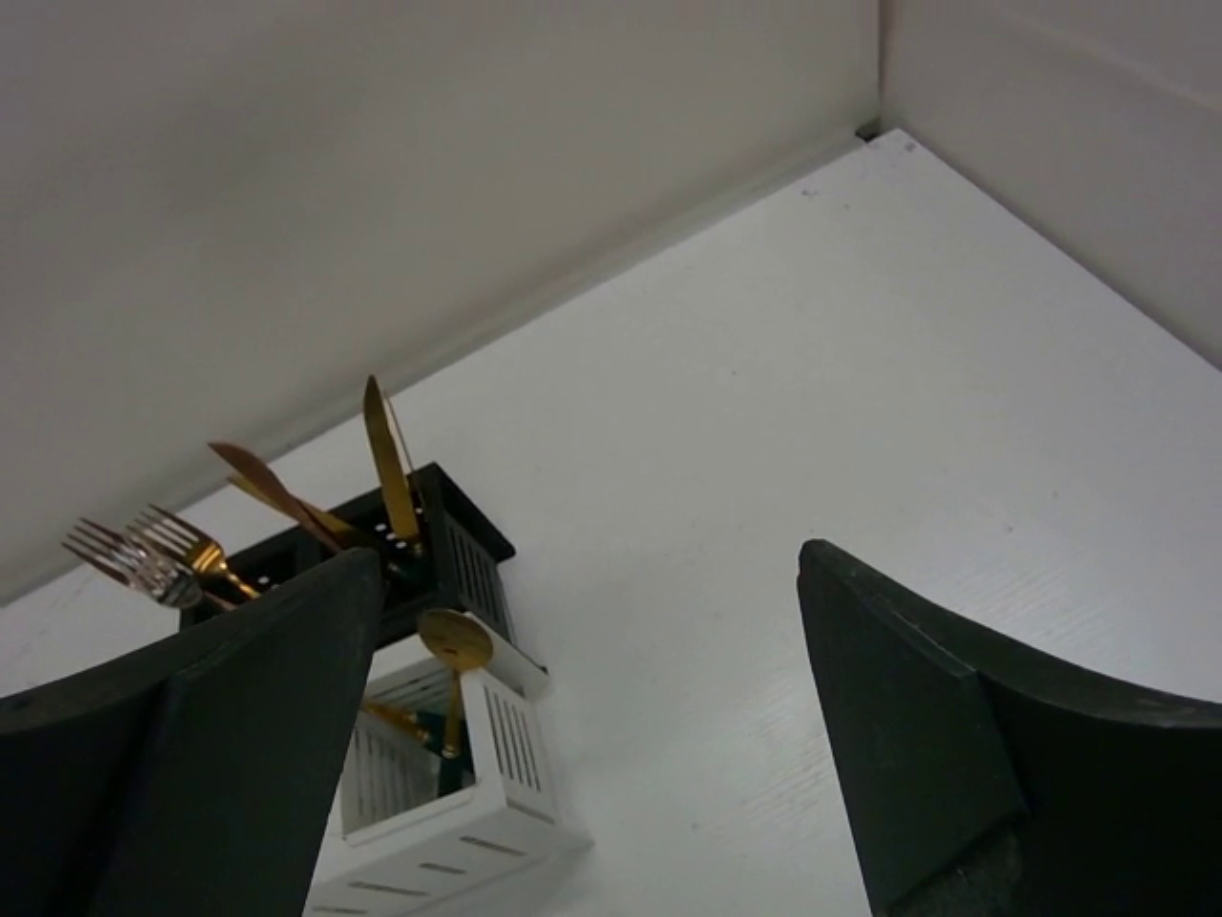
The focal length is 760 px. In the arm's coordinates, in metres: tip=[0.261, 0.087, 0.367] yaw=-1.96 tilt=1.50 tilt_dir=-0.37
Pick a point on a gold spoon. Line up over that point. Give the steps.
Gold spoon: pixel (461, 644)
Spot straight below the gripper: (802, 843)
Gap right in the image ≈ -0.136 m
Gap up in the image ≈ 0.073 m
Image right, in the arm's axes = (cos(yaw), sin(yaw)) = (cos(-1.96), sin(-1.96)) = (-0.379, -0.925)
Image up, in the arm's axes = (-sin(yaw), cos(yaw)) = (0.925, -0.379)
Move = gap right * image right + gap up * image up = -0.136 * (-0.379, -0.925) + 0.073 * (0.925, -0.379) = (0.119, 0.098) m
Goal = tip + move = (0.261, 0.087) + (0.119, 0.098) = (0.380, 0.185) m
Distance to move = sqrt(0.119^2 + 0.098^2) = 0.154 m
Already lined up (within 0.02 m)? 0.154 >= 0.02, so no
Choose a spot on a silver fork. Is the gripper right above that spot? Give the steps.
Silver fork: pixel (134, 562)
Spot straight below the gripper: (802, 843)
Gap right in the image ≈ -0.362 m
Gap up in the image ≈ 0.149 m
Image right, in the arm's axes = (cos(yaw), sin(yaw)) = (cos(-1.96), sin(-1.96)) = (-0.379, -0.925)
Image up, in the arm's axes = (-sin(yaw), cos(yaw)) = (0.925, -0.379)
Move = gap right * image right + gap up * image up = -0.362 * (-0.379, -0.925) + 0.149 * (0.925, -0.379) = (0.275, 0.278) m
Goal = tip + move = (0.261, 0.087) + (0.275, 0.278) = (0.536, 0.365) m
Distance to move = sqrt(0.275^2 + 0.278^2) = 0.391 m
Lined up (within 0.02 m)? 0.391 >= 0.02, so no
